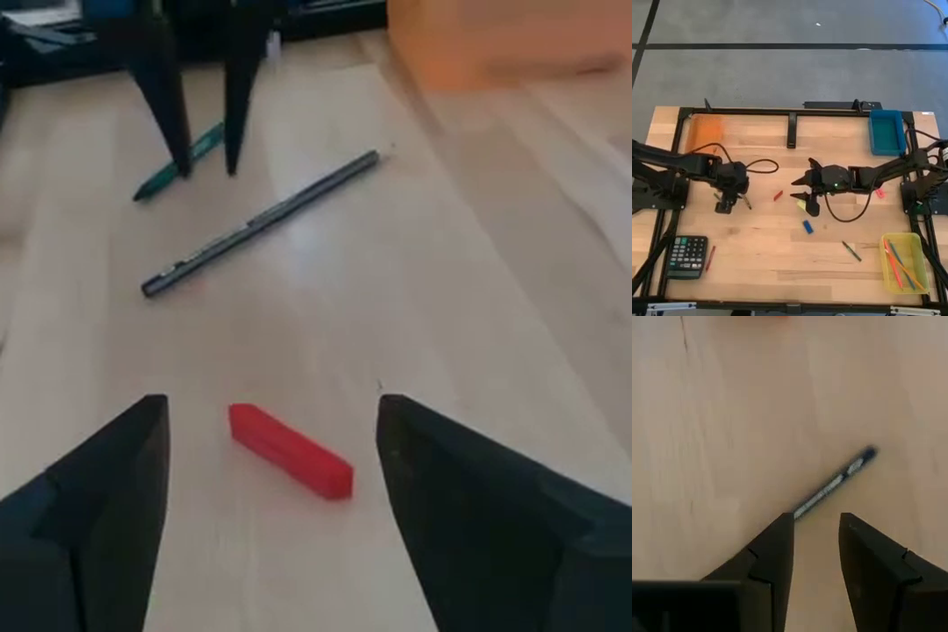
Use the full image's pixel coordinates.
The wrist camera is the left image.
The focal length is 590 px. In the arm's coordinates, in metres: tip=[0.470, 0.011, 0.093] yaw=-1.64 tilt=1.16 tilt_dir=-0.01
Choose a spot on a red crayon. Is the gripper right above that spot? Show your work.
Red crayon: at (288, 448)
Spot straight below the gripper: (309, 611)
Error right in the image ≈ -0.002 m
Error up in the image ≈ 0.051 m
Image right, in the arm's axes = (cos(yaw), sin(yaw)) = (cos(-1.64), sin(-1.64)) = (-0.069, -0.998)
Image up, in the arm's axes = (-sin(yaw), cos(yaw)) = (0.998, -0.069)
Move = error right · image right + error up · image up = -0.002 · (-0.069, -0.998) + 0.051 · (0.998, -0.069) = (0.051, -0.002) m
Target = tip + move = (0.470, 0.011) + (0.051, -0.002) = (0.521, 0.009) m
Length of the move = √(0.051² + (-0.002)²) = 0.051 m
Lined up (within 0.02 m)? 0.051 ≥ 0.02, so no
